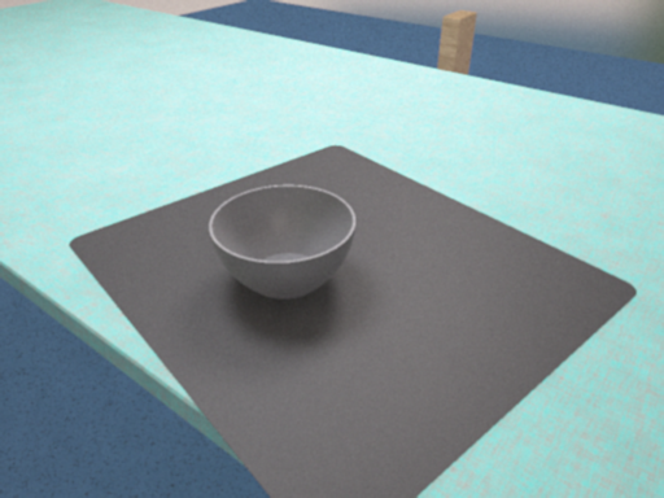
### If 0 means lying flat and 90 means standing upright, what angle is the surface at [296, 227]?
58°.

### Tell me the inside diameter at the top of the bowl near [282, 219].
124 mm.

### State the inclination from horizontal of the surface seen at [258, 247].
51°.

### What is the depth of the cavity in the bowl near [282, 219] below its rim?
60 mm.

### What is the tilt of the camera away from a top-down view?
55°.

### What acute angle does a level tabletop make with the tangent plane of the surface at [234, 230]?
68°.

